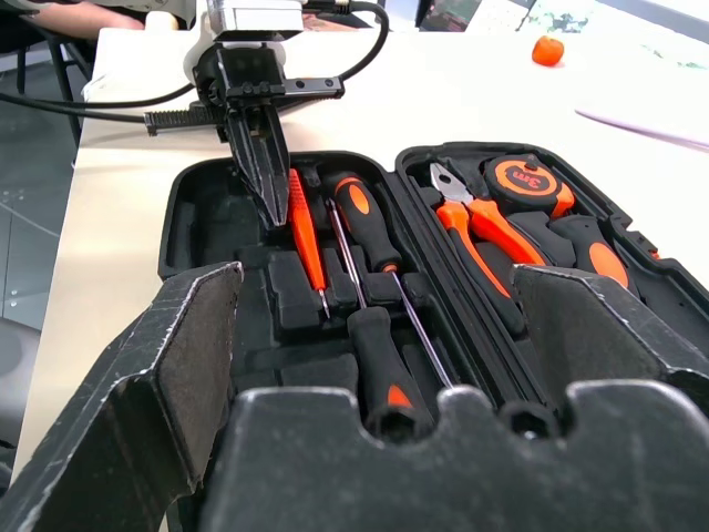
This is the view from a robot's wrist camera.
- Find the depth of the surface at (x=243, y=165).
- 254 millimetres
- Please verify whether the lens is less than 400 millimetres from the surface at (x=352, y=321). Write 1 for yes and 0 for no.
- 1
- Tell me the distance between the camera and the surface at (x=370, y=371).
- 196 millimetres
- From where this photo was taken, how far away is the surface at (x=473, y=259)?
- 245 millimetres
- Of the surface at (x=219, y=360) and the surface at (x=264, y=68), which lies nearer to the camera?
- the surface at (x=219, y=360)
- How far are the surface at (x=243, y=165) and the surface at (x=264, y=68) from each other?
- 57 millimetres
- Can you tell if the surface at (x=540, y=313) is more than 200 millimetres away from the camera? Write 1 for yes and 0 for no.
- 0
